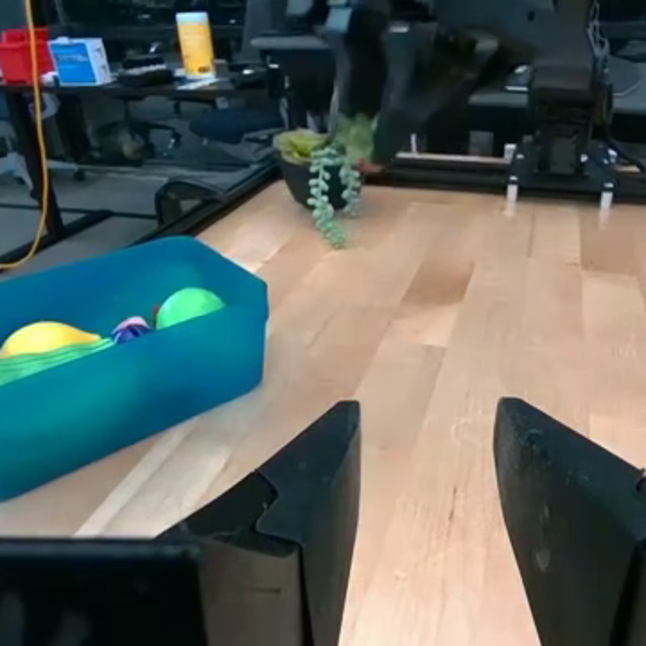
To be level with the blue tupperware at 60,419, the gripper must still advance 6.2 inches.
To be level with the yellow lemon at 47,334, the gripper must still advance 9.0 inches.
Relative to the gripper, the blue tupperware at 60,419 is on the left.
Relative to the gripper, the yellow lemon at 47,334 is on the left.
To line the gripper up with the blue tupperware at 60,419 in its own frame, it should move 6.5 inches left and 3.3 inches down.
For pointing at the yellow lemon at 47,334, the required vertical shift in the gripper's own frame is down.
